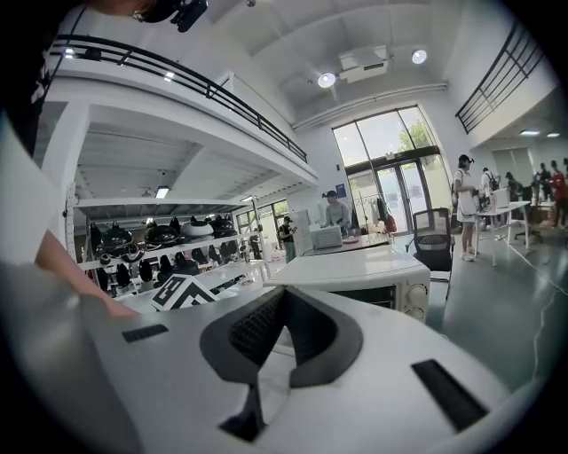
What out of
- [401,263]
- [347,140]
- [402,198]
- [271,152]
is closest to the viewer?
[401,263]

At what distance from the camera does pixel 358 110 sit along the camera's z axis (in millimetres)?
3642

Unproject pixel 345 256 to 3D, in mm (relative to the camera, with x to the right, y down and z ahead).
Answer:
(207, 128, 450)

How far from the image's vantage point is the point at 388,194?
12.126 feet

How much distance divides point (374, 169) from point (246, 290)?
16.021ft

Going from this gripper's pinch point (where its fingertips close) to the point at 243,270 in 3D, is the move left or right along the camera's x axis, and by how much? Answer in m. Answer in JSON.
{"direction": "left", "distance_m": 0.563}

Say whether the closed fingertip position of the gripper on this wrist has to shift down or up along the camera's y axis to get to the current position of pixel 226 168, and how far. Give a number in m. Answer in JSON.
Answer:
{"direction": "up", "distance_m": 1.269}

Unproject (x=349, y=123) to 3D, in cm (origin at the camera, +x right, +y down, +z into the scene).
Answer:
(227.1, -361.6, 406.3)

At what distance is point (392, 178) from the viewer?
357.8cm

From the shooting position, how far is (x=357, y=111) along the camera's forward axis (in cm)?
367.8

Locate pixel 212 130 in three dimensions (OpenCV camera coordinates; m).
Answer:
(-0.949, -1.142, 1.371)

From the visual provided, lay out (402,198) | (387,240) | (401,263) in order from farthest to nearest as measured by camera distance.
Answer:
(402,198)
(387,240)
(401,263)

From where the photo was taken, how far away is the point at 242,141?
5.935 ft

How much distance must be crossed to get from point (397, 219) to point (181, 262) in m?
5.395

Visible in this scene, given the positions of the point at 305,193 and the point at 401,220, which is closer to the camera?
the point at 401,220

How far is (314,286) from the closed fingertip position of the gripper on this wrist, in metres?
0.246

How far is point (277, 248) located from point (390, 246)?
5401 millimetres

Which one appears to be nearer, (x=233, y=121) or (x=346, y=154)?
(x=233, y=121)

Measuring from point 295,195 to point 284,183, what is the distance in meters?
0.645

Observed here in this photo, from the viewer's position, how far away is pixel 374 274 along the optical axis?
0.268 meters

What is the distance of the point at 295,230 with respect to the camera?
15.550 ft

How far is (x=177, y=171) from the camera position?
2.213 metres

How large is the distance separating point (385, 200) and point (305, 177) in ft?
8.870

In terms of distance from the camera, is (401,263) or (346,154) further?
(346,154)

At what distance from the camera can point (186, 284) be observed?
0.154 meters

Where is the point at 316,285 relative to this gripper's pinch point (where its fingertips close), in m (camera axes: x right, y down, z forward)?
(0.078, 0.106, 0.204)

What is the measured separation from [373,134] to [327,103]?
2.035m
